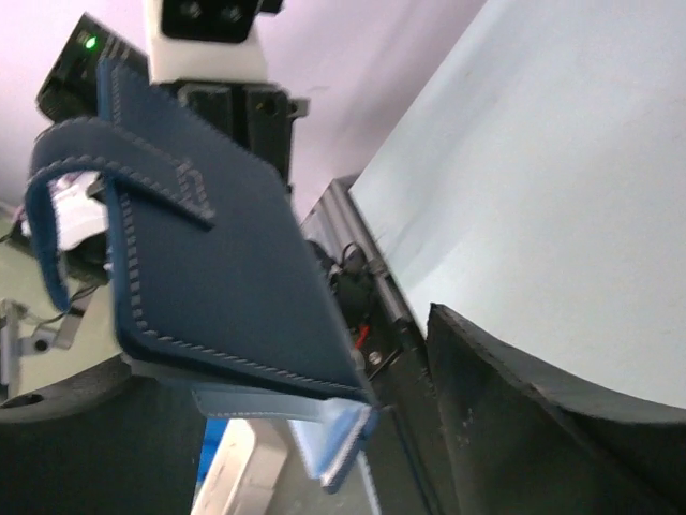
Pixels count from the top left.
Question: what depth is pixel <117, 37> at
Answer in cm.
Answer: 26.0 cm

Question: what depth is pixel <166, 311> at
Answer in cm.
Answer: 8.5 cm

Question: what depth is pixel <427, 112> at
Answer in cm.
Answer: 67.8 cm

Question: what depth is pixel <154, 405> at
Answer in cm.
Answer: 8.7 cm

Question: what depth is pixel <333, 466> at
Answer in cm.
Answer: 16.6 cm

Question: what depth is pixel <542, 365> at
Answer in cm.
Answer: 9.7 cm

